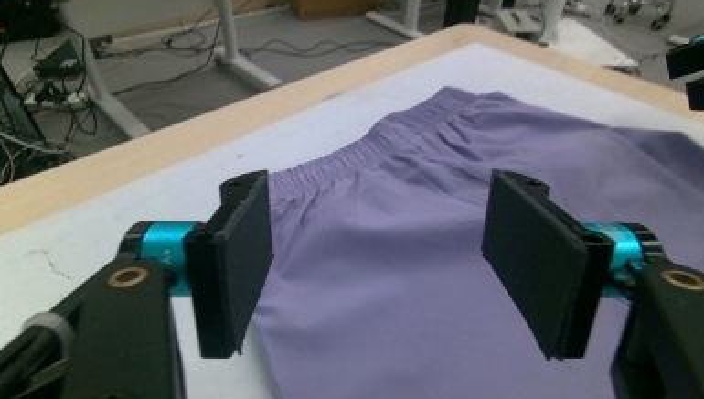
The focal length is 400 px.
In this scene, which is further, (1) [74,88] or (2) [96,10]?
(1) [74,88]

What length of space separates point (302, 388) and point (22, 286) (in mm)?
183

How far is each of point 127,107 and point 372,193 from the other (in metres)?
1.655

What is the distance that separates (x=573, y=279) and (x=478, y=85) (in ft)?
1.384

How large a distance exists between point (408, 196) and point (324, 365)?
0.141 m

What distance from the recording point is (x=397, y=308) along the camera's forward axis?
23.6 centimetres

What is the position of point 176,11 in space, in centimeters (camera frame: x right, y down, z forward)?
(-71.1, -76.0, 157.7)

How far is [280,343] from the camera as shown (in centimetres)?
21.5

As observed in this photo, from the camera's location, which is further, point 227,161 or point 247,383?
point 227,161

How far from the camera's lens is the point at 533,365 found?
213 mm

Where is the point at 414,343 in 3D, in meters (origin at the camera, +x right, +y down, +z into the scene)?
(0.034, 0.079, 0.219)

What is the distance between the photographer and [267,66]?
1.906m

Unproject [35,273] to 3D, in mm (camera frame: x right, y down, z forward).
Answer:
(-197, 46, 242)

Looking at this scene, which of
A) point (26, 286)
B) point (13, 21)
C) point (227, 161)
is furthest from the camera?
point (13, 21)

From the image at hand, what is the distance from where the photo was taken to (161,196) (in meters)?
0.298

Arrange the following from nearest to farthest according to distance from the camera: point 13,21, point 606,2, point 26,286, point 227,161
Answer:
point 26,286, point 227,161, point 13,21, point 606,2

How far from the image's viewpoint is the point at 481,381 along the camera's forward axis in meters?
0.205

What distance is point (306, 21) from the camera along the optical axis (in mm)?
2380

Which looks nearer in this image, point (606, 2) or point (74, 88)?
point (74, 88)

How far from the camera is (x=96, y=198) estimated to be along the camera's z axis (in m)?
0.293

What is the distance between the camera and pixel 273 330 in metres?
0.220

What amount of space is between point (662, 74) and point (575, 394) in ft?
7.945

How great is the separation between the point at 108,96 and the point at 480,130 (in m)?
1.594
